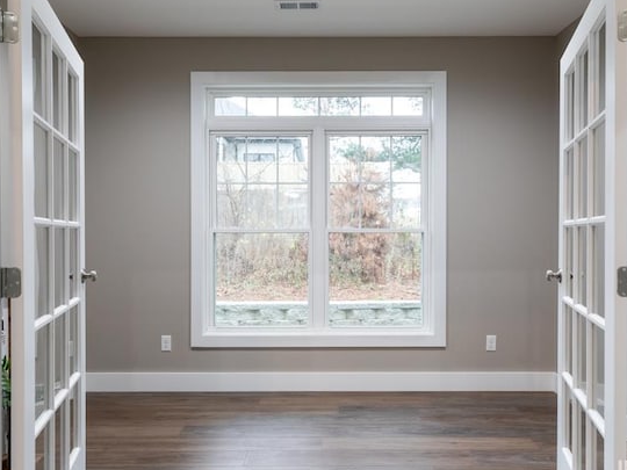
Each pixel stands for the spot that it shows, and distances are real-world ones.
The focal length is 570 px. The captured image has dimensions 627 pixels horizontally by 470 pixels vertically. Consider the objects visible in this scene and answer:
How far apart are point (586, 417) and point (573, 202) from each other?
0.84 m

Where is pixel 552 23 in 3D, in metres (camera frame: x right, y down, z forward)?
(1.63, -1.45, 3.90)

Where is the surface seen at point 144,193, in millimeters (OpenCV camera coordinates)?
(-1243, -307, 4169)

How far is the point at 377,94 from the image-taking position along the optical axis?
4.24 meters

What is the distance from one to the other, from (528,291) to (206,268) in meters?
2.38

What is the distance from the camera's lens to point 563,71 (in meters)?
2.44

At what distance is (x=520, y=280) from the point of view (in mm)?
4168

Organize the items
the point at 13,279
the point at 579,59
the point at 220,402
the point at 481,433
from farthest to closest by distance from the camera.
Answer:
the point at 220,402
the point at 481,433
the point at 579,59
the point at 13,279

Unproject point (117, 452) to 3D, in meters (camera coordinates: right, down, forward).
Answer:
(-1.05, 1.16, 3.03)

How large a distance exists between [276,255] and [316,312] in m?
0.52

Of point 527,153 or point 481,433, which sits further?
point 527,153

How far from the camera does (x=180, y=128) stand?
4165 mm

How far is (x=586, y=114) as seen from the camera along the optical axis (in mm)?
2106

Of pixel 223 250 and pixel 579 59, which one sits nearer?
pixel 579 59

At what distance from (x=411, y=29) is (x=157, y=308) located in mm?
2714

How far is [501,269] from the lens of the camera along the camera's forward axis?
13.7 feet

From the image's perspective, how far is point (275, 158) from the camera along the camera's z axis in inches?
168

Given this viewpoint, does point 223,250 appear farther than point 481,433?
Yes

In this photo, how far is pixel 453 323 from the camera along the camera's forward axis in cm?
418

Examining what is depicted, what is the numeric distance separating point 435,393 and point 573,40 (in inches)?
104

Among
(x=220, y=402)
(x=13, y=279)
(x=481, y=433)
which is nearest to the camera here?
(x=13, y=279)

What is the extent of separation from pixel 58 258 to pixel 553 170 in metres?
3.44

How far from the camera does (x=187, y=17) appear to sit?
378cm
